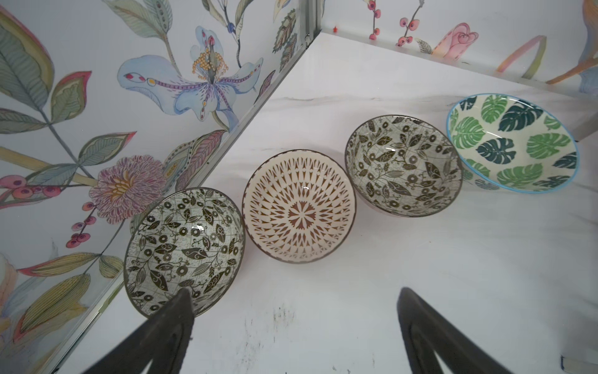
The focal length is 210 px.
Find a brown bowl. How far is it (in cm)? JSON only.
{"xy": [298, 208], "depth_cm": 25.3}
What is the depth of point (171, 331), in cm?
7.9
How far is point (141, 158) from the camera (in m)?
0.281
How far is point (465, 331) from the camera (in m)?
0.200
